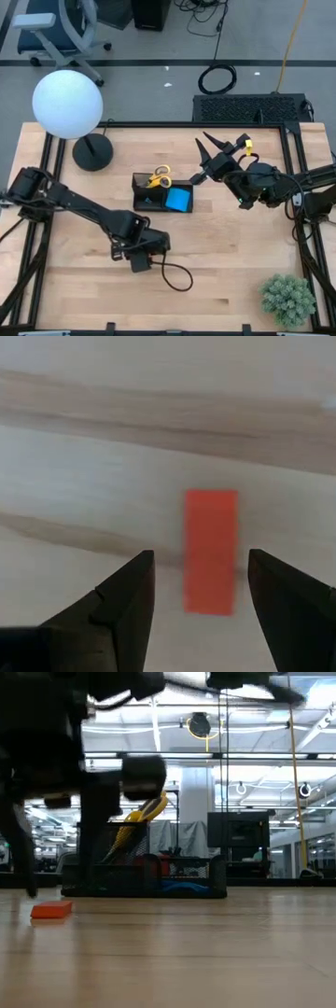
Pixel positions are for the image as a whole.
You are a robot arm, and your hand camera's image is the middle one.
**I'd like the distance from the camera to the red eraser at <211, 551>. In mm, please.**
126 mm.

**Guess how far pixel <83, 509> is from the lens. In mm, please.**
135 mm.

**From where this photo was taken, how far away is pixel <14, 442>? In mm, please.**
138 mm.

